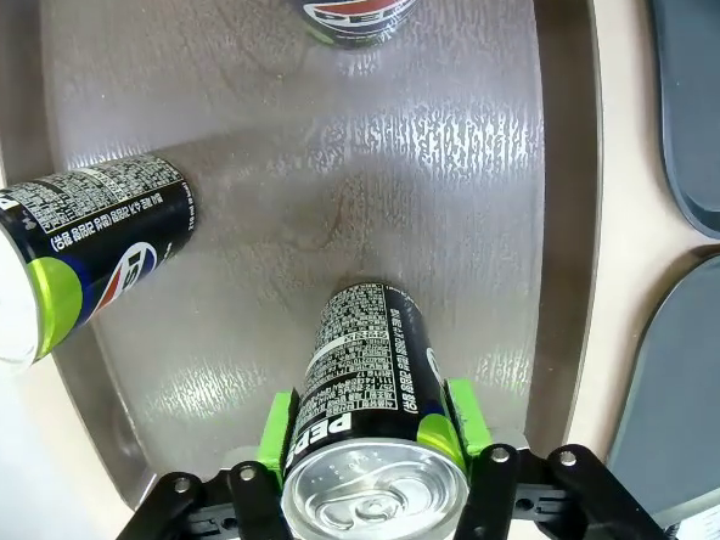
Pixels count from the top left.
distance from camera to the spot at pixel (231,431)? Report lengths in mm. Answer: The depth is 245 millimeters.
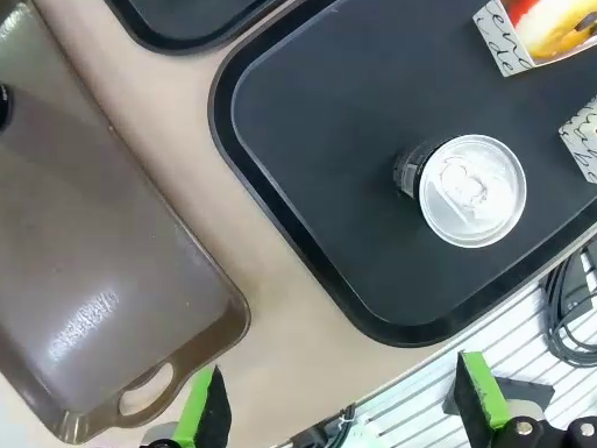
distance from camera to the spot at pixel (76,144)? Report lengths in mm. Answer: The depth is 311 millimeters.
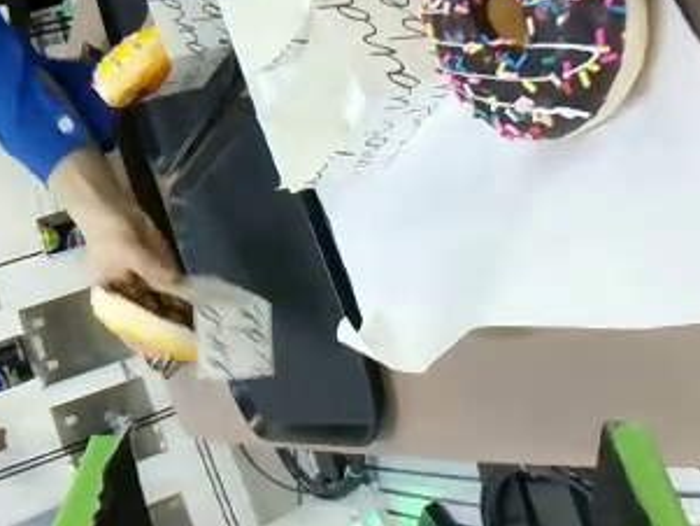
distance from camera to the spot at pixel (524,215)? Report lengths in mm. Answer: The depth is 329 millimeters.
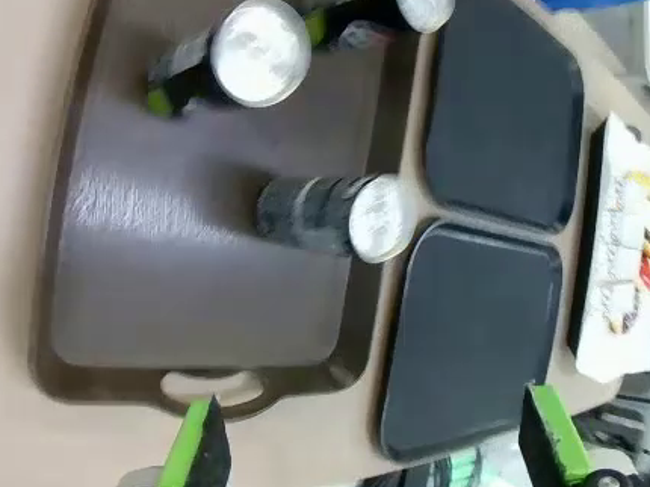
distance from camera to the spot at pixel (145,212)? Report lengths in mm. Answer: The depth is 358 millimeters.
